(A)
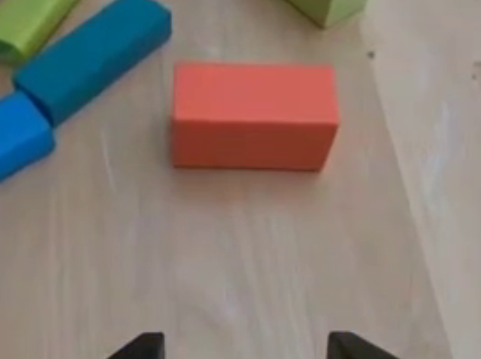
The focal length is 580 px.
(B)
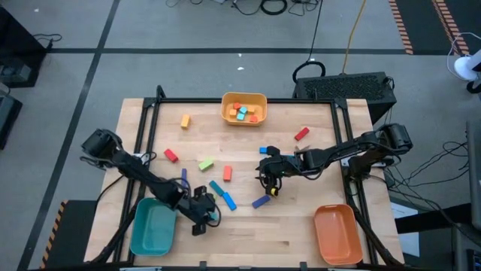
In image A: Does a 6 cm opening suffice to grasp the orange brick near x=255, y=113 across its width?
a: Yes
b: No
a
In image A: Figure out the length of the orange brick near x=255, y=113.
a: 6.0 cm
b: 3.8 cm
a
